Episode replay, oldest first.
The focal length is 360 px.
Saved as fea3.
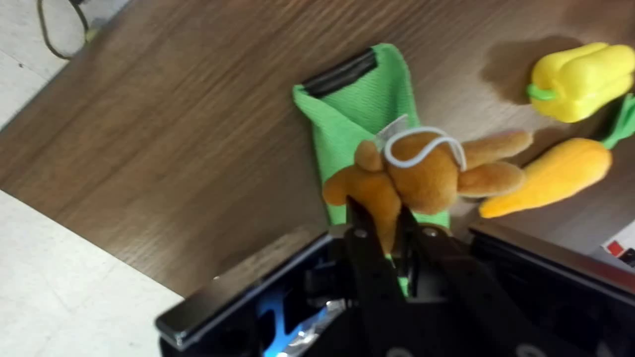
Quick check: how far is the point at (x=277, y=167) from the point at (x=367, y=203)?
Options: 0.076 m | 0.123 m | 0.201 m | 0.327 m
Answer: 0.123 m
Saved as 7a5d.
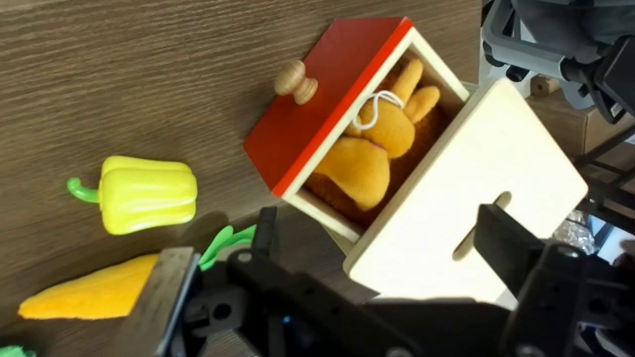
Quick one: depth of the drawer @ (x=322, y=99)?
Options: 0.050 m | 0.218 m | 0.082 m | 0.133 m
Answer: 0.218 m
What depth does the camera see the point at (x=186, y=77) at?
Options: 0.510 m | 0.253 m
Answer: 0.253 m
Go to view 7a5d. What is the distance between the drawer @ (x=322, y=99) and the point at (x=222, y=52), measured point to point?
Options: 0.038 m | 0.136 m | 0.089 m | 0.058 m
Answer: 0.089 m
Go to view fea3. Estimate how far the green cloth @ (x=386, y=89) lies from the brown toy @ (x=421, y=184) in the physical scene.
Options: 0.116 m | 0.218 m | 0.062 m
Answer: 0.116 m
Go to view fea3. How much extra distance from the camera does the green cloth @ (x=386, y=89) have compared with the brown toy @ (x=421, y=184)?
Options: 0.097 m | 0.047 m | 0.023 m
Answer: 0.097 m
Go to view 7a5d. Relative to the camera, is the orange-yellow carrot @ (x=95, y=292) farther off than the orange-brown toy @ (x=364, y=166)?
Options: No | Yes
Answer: Yes
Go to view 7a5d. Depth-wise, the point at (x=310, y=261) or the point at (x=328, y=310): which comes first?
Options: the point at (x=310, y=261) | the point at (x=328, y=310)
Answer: the point at (x=328, y=310)
